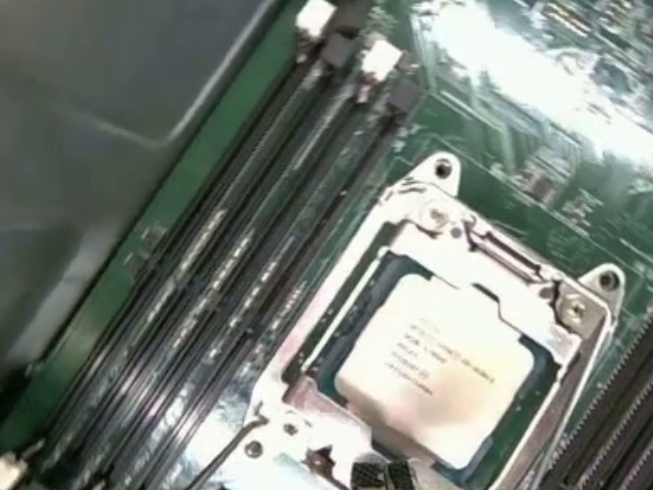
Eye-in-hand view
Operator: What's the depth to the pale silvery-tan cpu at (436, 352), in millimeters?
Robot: 177
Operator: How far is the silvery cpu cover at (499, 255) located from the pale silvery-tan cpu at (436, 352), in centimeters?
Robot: 3.1
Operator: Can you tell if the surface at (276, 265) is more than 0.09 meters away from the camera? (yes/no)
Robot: yes
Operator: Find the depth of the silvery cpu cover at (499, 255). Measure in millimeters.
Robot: 178
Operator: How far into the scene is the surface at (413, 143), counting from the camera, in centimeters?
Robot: 18.5
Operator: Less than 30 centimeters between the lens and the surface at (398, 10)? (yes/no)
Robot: yes
